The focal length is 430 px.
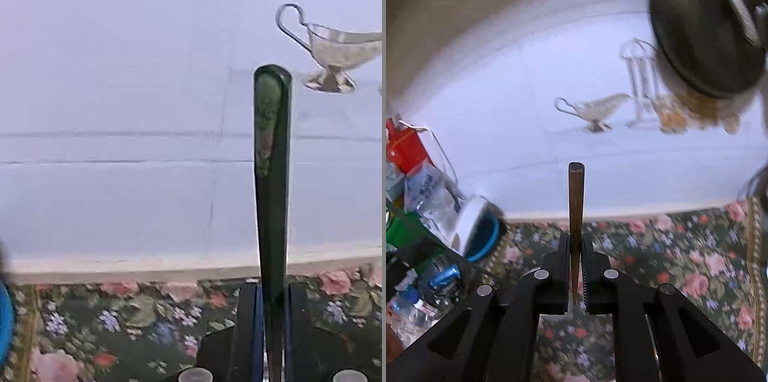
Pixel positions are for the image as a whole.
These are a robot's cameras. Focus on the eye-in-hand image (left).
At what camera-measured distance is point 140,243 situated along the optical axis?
1.520 feet

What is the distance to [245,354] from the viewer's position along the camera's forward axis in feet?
0.285

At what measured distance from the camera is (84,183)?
41.1 cm

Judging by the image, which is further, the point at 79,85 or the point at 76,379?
the point at 76,379

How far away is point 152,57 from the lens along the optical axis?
346 mm

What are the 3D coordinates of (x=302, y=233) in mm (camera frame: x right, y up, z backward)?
(129, -50, -485)

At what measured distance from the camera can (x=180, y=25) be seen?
13.11 inches

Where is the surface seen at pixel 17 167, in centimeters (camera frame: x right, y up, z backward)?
(-16.9, 2.2, -39.1)

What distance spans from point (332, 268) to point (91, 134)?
12.94 inches

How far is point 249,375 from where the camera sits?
8.0 cm

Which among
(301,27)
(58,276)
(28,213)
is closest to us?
(301,27)

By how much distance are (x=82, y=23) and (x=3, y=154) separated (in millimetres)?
145

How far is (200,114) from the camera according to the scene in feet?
1.256

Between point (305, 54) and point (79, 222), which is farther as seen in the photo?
point (79, 222)

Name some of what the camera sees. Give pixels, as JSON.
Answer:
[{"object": "green stick", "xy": [272, 185]}]

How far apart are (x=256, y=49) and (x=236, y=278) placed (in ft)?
0.860

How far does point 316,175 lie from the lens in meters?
0.439

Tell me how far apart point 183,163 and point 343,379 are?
0.345 m
